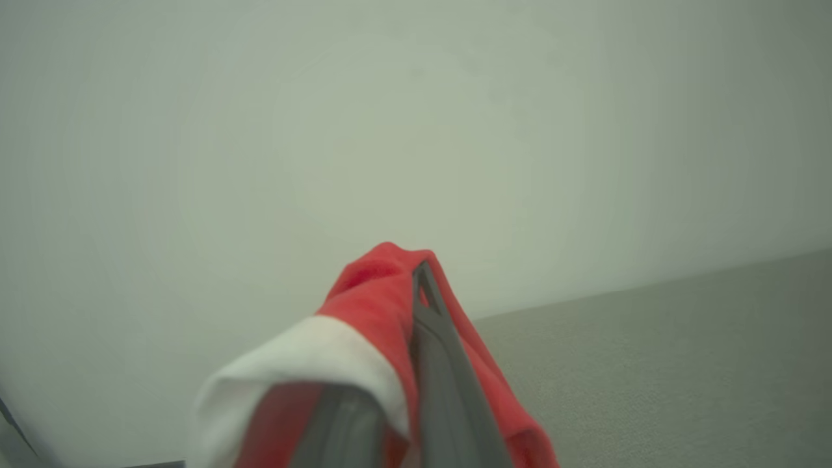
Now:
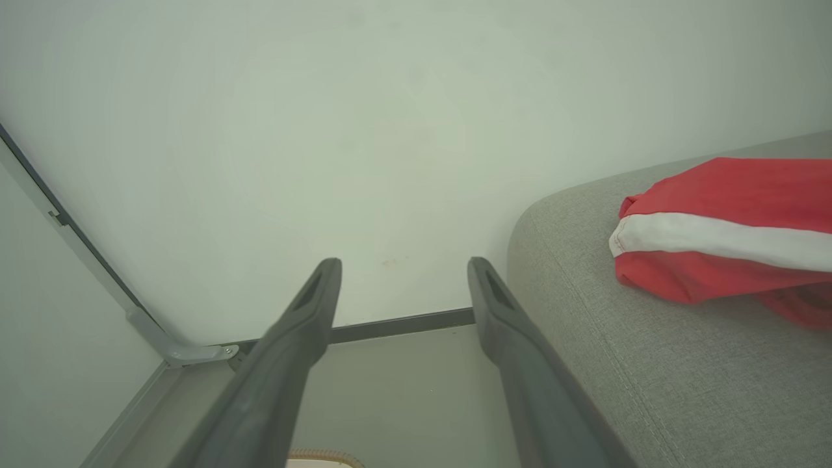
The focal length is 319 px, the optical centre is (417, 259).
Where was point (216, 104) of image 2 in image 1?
[139, 226]
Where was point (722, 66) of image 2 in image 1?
[567, 237]
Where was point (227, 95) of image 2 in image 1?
[150, 220]
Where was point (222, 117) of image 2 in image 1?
[142, 237]
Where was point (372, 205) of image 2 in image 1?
[281, 326]
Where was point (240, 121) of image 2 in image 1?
[160, 243]
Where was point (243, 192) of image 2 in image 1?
[151, 305]
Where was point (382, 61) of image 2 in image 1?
[298, 211]
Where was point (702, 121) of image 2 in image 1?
[558, 275]
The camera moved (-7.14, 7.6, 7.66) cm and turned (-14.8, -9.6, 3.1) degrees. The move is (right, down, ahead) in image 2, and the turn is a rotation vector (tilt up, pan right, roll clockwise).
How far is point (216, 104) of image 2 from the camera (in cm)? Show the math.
Same point in image 1: (139, 226)
Lens distortion: too large to triangulate
Estimated depth ≈ 52.4 cm
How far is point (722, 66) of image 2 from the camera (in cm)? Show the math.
Same point in image 1: (567, 237)
Lens distortion: too large to triangulate
Estimated depth ≈ 43.0 cm
